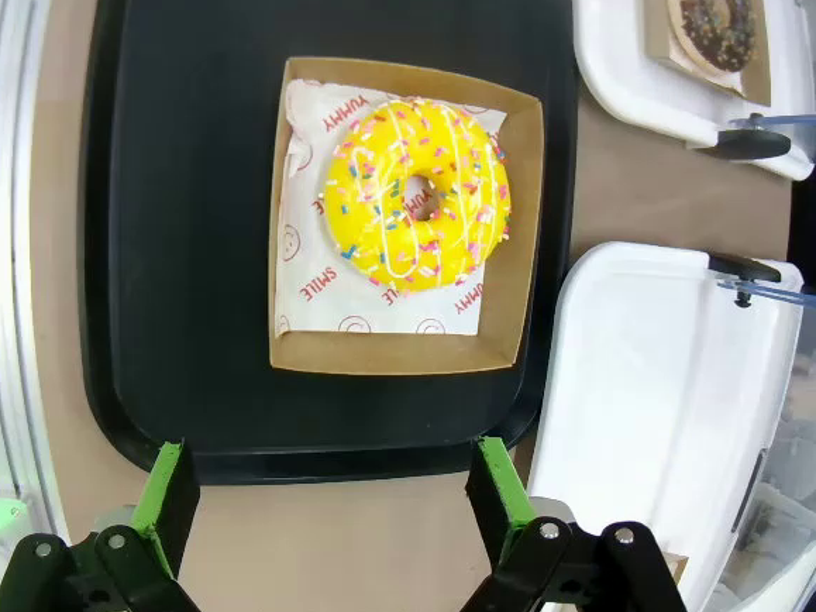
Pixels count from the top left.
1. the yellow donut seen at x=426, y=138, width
roughly 9.0 cm
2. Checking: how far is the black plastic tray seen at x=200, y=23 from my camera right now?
roughly 22.8 cm
